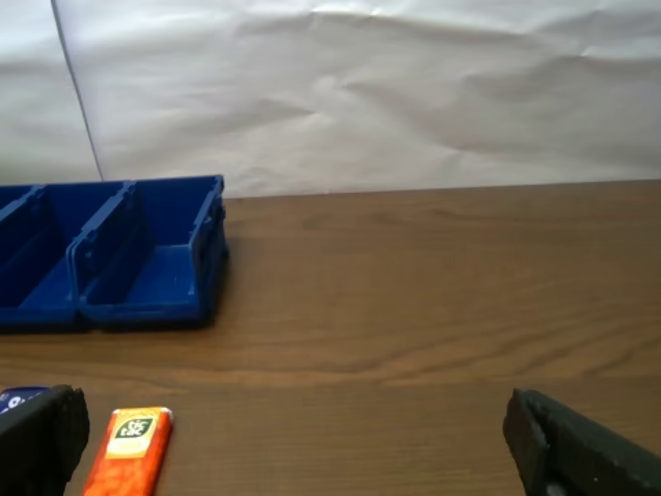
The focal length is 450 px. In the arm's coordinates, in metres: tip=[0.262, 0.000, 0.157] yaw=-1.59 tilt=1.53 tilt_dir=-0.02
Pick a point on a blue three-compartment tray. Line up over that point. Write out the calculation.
Blue three-compartment tray: at (97, 252)
Where the gripper would land: below the image
Gap right in the image ≈ -0.179 m
Gap up in the image ≈ 0.247 m
Image right, in the arm's axes = (cos(yaw), sin(yaw)) = (cos(-1.59), sin(-1.59)) = (-0.019, -1.000)
Image up, in the arm's axes = (-sin(yaw), cos(yaw)) = (1.000, -0.019)
Move = gap right · image right + gap up · image up = -0.179 · (-0.019, -1.000) + 0.247 · (1.000, -0.019) = (0.250, 0.174) m
Goal = tip + move = (0.262, 0.000) + (0.250, 0.174) = (0.512, 0.174) m
Distance to move = √(0.250² + 0.174²) = 0.305 m
Lined up to begin with (within 0.02 m)? 0.305 ≥ 0.02, so no
